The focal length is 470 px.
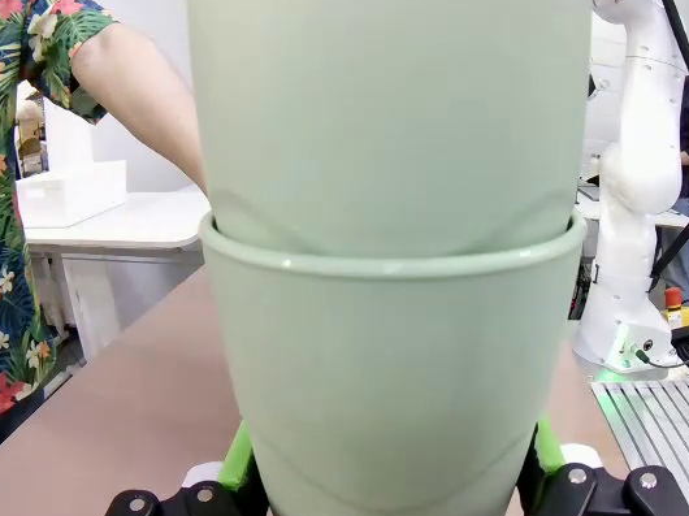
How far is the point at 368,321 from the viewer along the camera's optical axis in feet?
0.221

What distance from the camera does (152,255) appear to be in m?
1.200

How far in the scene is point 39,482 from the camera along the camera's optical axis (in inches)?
12.80

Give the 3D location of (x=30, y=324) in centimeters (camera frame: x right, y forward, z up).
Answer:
(-43.0, 54.4, -8.8)

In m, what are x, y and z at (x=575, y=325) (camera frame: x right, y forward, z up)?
(0.473, 0.885, -0.136)

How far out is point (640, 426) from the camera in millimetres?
591

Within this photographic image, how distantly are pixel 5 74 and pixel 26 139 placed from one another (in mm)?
2224

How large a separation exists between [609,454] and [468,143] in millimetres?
432

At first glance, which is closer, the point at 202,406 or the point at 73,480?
the point at 73,480

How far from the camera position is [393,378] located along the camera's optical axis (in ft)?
0.233

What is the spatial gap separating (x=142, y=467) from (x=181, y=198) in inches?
51.09

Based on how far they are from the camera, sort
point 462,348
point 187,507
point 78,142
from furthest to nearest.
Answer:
1. point 78,142
2. point 187,507
3. point 462,348

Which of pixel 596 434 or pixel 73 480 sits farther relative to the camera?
pixel 596 434

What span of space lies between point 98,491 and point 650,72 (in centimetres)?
86.4

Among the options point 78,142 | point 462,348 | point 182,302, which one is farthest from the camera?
point 78,142

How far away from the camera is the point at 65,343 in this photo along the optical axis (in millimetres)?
2380

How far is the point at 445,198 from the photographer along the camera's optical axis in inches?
2.45

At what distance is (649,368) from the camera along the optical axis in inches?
27.88

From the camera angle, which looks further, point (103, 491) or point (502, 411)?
point (103, 491)

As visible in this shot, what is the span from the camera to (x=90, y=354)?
208.2cm

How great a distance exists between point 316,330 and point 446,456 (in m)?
0.036

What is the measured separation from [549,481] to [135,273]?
2293 millimetres

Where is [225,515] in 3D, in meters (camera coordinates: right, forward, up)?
(-0.025, 0.088, -0.054)
